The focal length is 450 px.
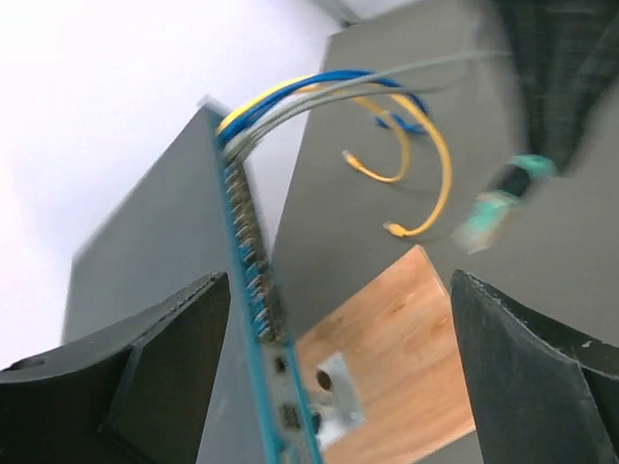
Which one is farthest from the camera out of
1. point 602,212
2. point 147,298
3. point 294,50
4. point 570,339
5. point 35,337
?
point 294,50

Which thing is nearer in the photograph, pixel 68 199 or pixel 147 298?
pixel 147 298

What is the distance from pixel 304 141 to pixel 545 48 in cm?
70.9

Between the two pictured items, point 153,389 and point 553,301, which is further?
point 553,301

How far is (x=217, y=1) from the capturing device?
0.724 meters

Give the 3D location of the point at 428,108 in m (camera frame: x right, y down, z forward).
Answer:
(0.177, -0.184, 0.646)

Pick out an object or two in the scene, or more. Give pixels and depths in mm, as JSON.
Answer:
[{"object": "brown board", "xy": [403, 371], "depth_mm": 531}, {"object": "small silver block", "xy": [335, 388], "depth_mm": 595}]

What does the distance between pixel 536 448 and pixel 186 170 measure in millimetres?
418

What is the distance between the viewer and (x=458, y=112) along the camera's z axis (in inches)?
23.80

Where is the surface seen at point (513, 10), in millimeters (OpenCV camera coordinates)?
(69, -75, 144)

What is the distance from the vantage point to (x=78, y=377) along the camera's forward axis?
2.75 inches

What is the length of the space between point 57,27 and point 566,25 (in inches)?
24.89

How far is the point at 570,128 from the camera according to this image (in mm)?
162

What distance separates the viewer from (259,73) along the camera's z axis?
0.785 meters

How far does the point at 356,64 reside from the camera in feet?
2.644

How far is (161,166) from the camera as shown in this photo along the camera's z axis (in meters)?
0.499

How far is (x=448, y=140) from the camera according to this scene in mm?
603

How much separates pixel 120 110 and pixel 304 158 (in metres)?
0.321
